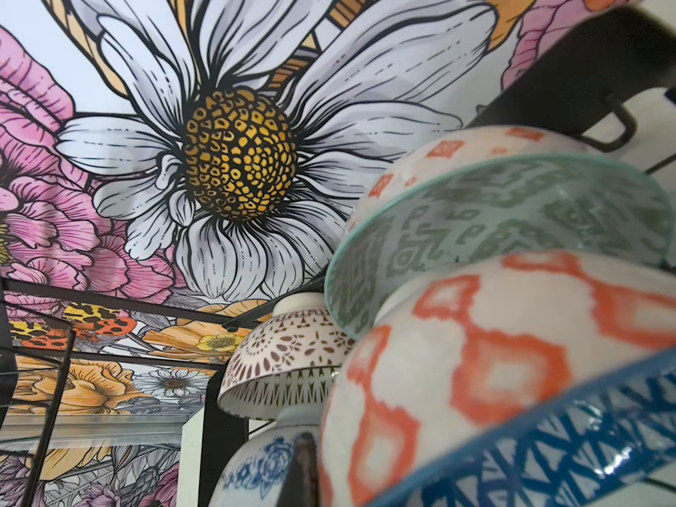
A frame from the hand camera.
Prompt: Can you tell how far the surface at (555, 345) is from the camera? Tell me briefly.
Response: The depth is 5.4 cm.

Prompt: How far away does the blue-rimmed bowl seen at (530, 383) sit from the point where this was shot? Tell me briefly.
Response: About 5.2 cm from the camera.

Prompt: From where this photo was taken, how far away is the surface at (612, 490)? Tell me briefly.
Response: It's about 11.6 cm away.

